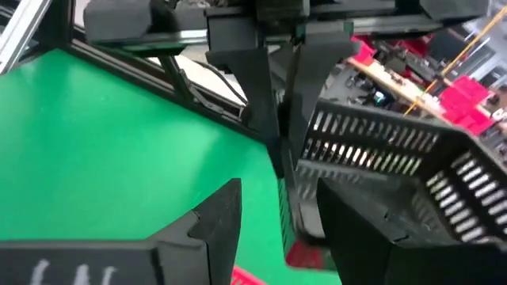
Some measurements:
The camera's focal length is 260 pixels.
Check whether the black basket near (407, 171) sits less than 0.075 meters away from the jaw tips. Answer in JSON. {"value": false}
